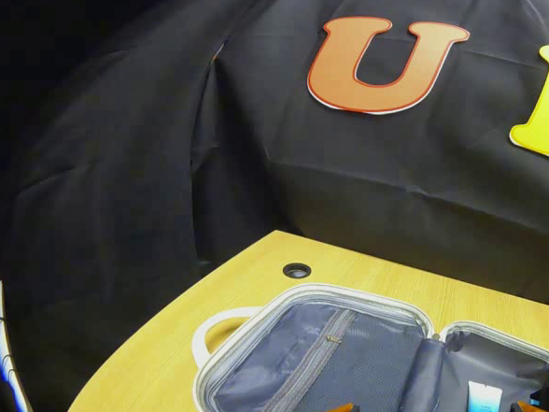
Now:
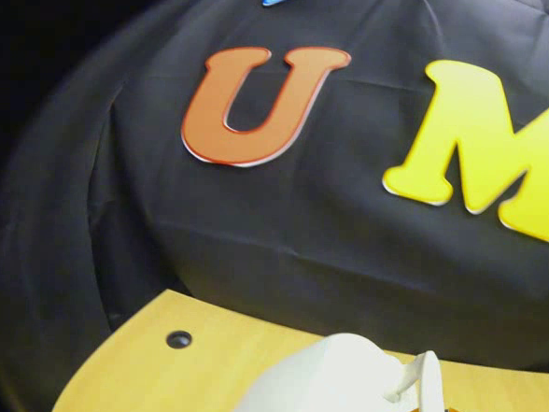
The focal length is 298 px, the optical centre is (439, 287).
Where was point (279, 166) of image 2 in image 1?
[411, 116]
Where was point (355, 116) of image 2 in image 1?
[483, 80]
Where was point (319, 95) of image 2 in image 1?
[447, 62]
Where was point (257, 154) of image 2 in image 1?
[391, 104]
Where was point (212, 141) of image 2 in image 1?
[341, 91]
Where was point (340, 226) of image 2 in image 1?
[470, 171]
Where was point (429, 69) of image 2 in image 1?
[541, 51]
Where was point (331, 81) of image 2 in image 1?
[456, 52]
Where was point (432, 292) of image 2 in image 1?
[546, 235]
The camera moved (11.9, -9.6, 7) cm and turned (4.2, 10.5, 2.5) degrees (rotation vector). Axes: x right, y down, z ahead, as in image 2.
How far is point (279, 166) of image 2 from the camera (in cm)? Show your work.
Same point in image 1: (411, 116)
Lens distortion: too large to triangulate
Estimated depth: about 41.9 cm
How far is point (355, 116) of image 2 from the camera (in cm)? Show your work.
Same point in image 1: (483, 80)
Lens distortion: too large to triangulate
Estimated depth: about 40.1 cm
